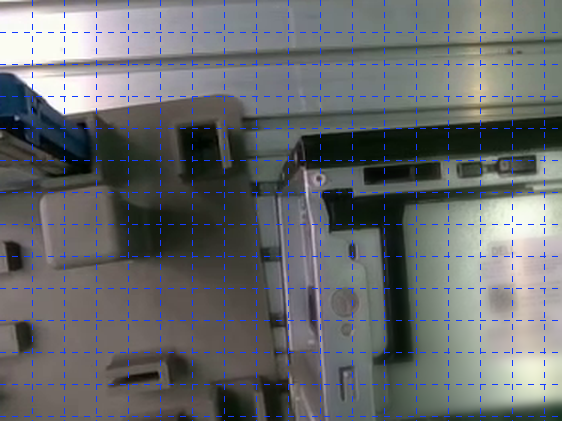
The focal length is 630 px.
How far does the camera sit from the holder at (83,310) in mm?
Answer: ~365mm
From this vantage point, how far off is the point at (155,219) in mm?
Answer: ~370mm
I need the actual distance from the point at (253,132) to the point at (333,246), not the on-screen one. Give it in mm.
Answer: ~187mm
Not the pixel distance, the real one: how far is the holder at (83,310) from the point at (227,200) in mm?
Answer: ~106mm
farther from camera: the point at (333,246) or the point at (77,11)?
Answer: the point at (77,11)
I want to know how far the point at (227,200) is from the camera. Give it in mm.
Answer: ~375mm
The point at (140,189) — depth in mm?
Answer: ~371mm
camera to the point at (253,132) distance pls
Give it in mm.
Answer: ~384mm
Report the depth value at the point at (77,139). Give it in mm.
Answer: ~321mm
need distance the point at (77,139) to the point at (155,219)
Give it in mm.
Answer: ~71mm
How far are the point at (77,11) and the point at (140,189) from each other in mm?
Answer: ~117mm
